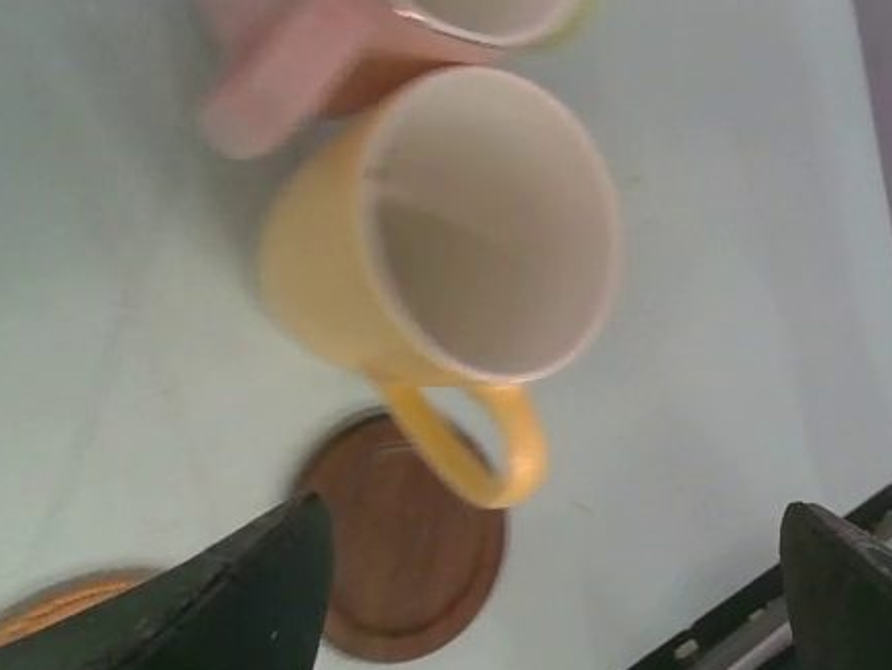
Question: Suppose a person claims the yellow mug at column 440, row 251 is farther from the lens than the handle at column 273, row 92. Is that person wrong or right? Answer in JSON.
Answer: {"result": "right"}

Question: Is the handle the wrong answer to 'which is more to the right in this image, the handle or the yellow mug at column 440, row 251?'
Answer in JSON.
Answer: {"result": "yes"}

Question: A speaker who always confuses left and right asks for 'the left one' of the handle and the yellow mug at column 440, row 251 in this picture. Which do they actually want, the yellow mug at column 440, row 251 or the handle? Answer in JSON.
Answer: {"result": "the yellow mug"}

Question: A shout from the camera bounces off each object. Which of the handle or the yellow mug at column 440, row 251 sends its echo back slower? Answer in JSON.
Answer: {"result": "the yellow mug"}

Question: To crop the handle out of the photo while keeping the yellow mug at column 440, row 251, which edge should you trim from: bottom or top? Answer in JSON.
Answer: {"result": "top"}

